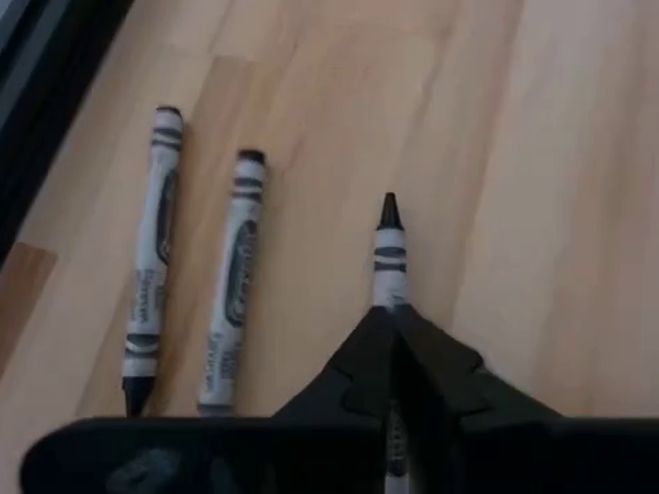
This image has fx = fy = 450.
(1) Quick one: how much further out is pixel 18,66 than pixel 563,161? [centimeters]
Solution: 2.1
(2) From the viewpoint of this shot, is the table located at 603,206 under 20 centimetres away? Reply YES or NO.
Solution: YES
(3) Tell me the distance from the viewpoint to pixel 184,74. [centimeters]
Solution: 13.2
(4) In this picture, how far from the camera is pixel 385,277? [centimeters]
Solution: 10.3
(5) Straight-line distance, pixel 184,74 to the table located at 603,206? [centimeters]
Solution: 11.9
(6) Could you work out the distance between pixel 563,161 and pixel 441,201? [centimeters]
Solution: 3.2
